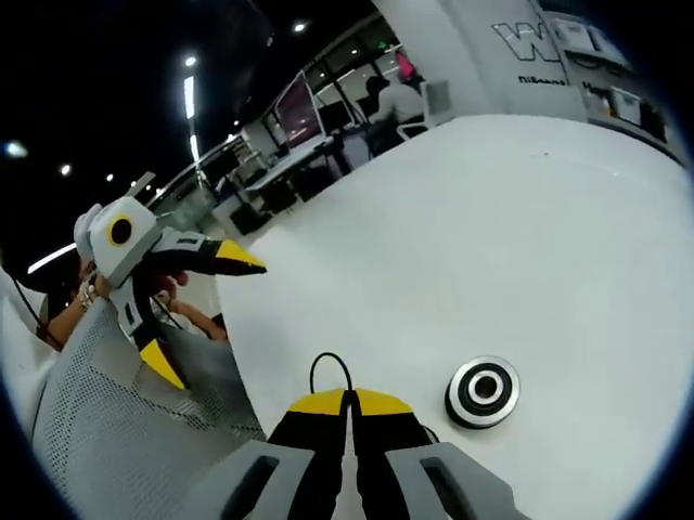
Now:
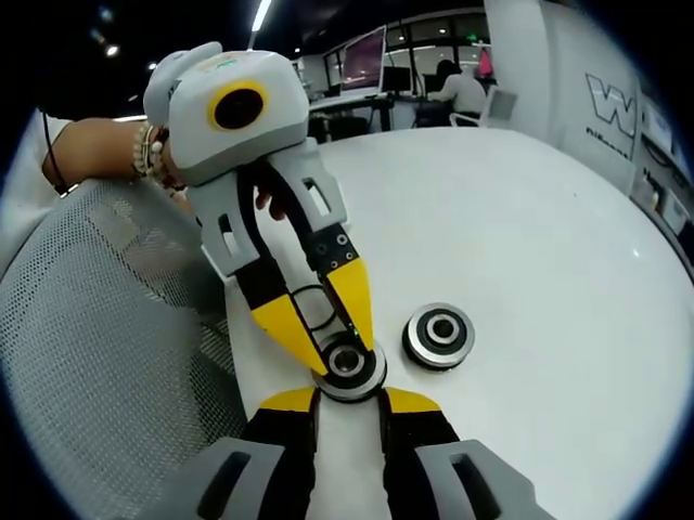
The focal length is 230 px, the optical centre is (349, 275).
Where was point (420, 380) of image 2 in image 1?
[477, 439]
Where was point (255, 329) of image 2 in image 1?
hidden
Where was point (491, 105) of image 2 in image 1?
[429, 102]
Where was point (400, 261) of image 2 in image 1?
[415, 321]
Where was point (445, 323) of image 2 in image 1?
[486, 380]
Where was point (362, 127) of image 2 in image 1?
[325, 174]
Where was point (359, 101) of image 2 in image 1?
[310, 154]
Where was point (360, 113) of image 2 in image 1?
[316, 163]
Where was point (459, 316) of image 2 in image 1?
[498, 366]
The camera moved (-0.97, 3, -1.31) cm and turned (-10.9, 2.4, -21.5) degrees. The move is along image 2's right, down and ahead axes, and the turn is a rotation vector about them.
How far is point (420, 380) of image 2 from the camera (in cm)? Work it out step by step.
Match in image 1: (477, 439)
Lens distortion: too large to triangulate
Depth ≈ 12.3 cm
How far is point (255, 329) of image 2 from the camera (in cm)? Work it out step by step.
Match in image 1: hidden, so can't triangulate
Depth ≈ 16.2 cm
